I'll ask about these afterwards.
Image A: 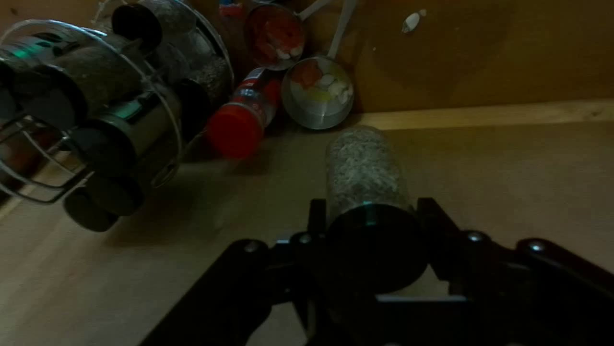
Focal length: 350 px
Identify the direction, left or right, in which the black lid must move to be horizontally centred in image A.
Right.
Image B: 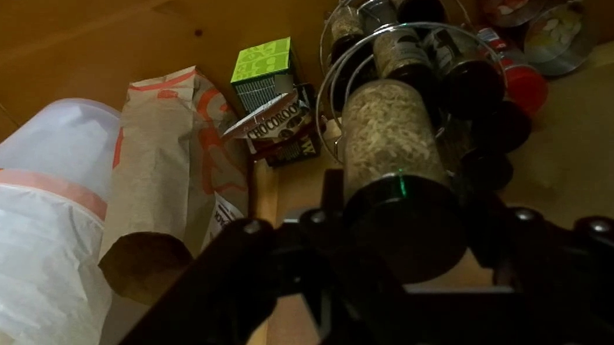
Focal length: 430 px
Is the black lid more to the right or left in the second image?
Right.
